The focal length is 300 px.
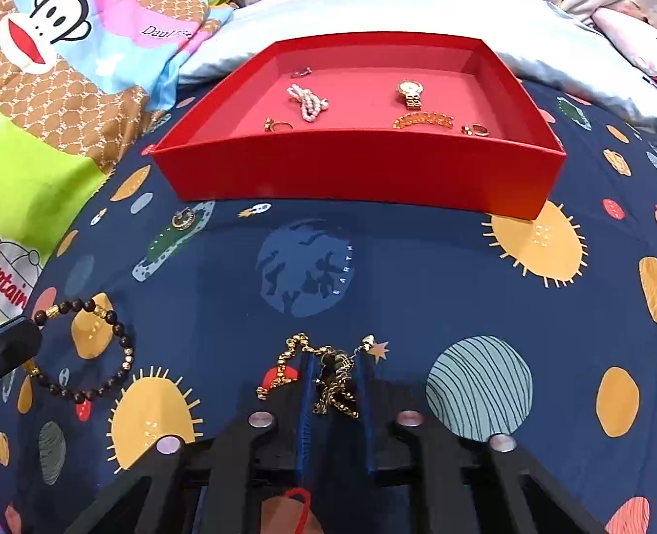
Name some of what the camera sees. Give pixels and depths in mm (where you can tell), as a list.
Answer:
- red tray (359,174): 155 mm
- gold chain (329,379)
- gold watch (410,92): 226 mm

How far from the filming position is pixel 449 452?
0.059 m

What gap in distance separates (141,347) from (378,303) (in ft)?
0.443

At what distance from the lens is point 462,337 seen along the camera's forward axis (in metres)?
0.123

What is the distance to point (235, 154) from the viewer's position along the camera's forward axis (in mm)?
158

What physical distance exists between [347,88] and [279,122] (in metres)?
0.086

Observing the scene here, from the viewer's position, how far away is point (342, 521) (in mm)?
89

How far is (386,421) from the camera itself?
0.247 ft

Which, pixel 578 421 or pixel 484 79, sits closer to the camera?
pixel 578 421

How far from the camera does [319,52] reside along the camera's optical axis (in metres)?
0.292

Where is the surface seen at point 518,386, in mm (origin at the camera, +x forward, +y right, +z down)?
(105, 83, 51)

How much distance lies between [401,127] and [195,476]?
0.790 feet

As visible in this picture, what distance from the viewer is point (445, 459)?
57mm

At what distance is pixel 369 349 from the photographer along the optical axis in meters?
0.129

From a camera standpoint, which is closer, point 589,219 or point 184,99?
point 589,219

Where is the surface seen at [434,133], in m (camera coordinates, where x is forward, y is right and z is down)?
(0.123, 0.047, -0.061)

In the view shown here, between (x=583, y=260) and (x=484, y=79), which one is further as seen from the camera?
(x=484, y=79)

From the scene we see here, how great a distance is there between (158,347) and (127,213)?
0.146m
